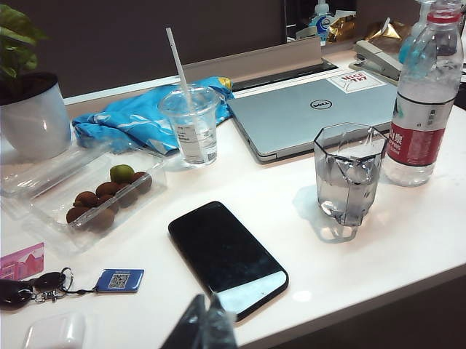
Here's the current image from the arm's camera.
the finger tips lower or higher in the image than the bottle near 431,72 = lower
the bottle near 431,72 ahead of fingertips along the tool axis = 0.311 metres
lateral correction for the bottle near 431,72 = right
